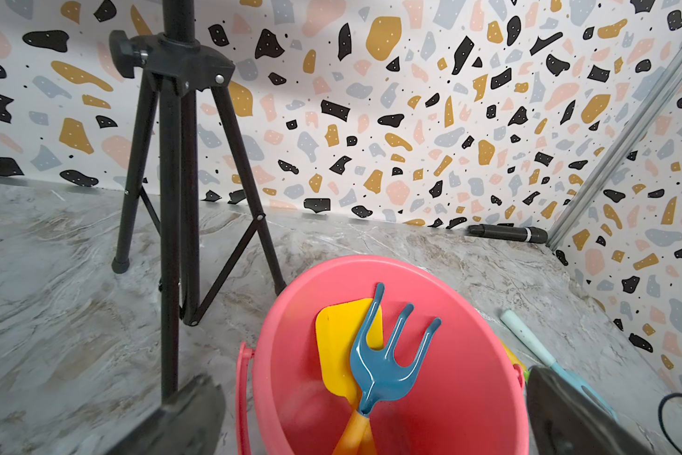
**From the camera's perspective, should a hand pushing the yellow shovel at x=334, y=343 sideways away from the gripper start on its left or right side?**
right

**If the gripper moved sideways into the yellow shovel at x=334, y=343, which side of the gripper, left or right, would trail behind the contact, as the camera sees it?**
right

